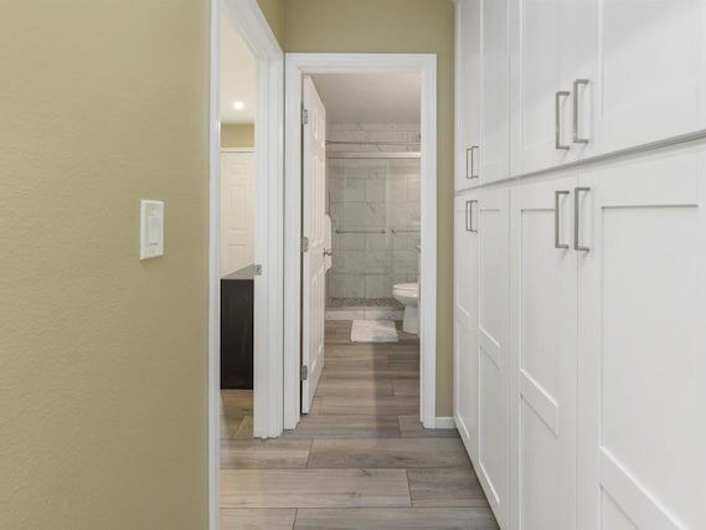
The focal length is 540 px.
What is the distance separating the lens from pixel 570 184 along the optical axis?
3.97 ft

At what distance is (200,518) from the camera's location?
1566 millimetres

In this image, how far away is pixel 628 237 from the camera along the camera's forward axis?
963mm

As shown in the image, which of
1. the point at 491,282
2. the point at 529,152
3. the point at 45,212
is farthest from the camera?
the point at 491,282

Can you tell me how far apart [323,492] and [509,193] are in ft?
4.65

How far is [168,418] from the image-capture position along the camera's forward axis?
4.30 feet

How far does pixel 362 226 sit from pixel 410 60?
3742 millimetres

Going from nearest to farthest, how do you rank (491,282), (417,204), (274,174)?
1. (491,282)
2. (274,174)
3. (417,204)

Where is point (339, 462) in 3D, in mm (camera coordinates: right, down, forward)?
(-63, 915, 2501)

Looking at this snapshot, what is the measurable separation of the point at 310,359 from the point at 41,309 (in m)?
2.45

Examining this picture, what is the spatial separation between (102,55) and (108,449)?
28.5 inches

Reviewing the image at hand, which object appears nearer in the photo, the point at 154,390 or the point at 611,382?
the point at 611,382

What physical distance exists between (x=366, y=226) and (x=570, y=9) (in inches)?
210

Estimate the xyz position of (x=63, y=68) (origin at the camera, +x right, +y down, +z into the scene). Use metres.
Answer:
(-0.45, -0.31, 0.86)

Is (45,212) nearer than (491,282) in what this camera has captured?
Yes

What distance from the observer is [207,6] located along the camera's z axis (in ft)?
5.11

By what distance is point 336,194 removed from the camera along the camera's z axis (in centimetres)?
650

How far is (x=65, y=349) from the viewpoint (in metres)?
0.88

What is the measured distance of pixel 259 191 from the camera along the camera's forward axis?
2.73 metres

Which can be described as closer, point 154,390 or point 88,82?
point 88,82

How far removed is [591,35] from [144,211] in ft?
3.25

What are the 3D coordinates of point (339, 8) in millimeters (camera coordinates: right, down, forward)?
(-71, -1357, 2847)

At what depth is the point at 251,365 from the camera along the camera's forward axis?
357cm
